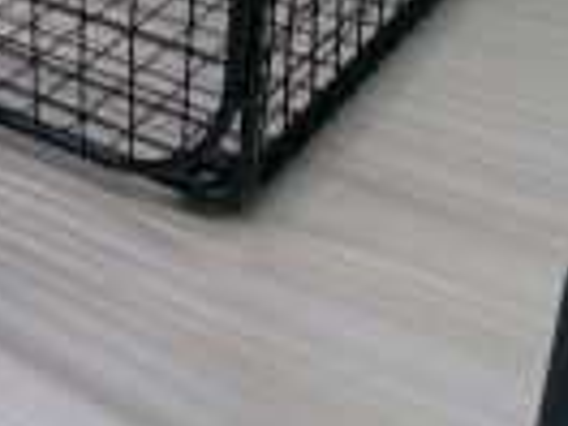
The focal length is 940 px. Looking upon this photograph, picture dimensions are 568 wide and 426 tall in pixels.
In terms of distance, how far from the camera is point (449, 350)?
191mm

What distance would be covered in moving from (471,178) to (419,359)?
6.1 centimetres

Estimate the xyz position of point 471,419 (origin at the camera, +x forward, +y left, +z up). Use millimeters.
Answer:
(179, -32, -37)

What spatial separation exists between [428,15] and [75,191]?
0.424 ft

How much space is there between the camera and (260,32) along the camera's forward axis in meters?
0.193

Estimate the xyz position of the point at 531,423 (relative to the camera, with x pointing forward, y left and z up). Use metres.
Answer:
(0.179, -0.042, -0.037)

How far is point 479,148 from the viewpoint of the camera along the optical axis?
0.803ft

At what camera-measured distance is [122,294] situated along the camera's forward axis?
19.2 centimetres

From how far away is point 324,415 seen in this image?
175mm

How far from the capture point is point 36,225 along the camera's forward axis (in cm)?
20.5

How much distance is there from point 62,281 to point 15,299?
0.036 feet

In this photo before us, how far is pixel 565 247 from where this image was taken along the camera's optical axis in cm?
21.9

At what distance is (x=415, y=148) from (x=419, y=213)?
0.025 meters

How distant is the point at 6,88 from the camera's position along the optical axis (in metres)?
0.243

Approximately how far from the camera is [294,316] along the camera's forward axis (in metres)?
0.194

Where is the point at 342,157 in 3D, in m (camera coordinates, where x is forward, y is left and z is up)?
(0.236, -0.012, 0.013)

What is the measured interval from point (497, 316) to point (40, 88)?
4.97 inches

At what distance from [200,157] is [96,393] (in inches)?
2.42

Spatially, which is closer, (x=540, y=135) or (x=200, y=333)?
(x=200, y=333)
